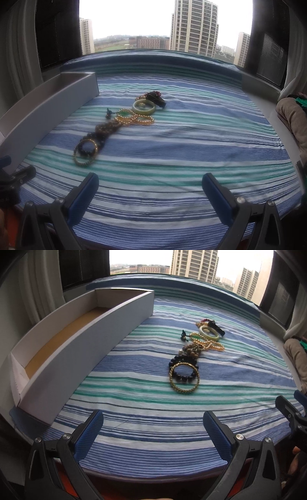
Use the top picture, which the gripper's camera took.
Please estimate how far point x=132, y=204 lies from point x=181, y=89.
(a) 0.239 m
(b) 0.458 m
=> b
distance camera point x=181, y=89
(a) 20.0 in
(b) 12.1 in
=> a
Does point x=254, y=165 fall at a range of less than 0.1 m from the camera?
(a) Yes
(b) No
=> b
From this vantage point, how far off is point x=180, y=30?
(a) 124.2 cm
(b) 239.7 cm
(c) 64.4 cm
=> c
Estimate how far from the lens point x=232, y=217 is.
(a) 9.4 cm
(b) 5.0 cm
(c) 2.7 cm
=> b
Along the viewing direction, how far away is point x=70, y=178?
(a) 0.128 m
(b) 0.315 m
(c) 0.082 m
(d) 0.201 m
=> d
